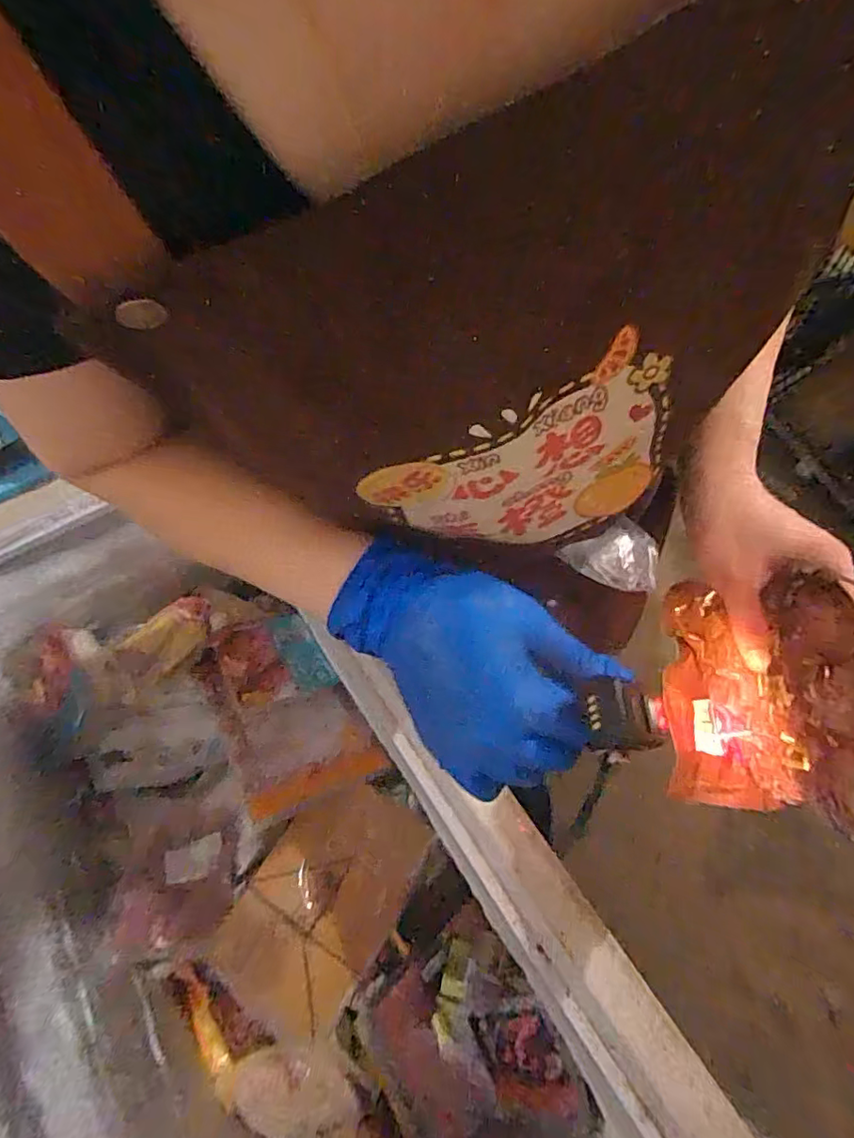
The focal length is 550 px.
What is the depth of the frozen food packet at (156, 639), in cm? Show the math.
Edge pixels: (106, 668), (208, 602)
Actual size ≈ 15.7 cm
Size in pixels = √((208 − 106)² + (668 − 602)²) = 121 px
Depth = focal length × actual size ÷ size in pixels = 550 × 15.7 ÷ 121 = 71.4 cm
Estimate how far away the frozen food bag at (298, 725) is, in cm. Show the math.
Edge pixels: (245, 622), (323, 795)
Actual size ≈ 25.5 cm
Size in pixels = √((323 − 245)² + (795 − 622)²) = 190 px
Depth = focal length × actual size ÷ size in pixels = 550 × 25.5 ÷ 190 = 73.8 cm
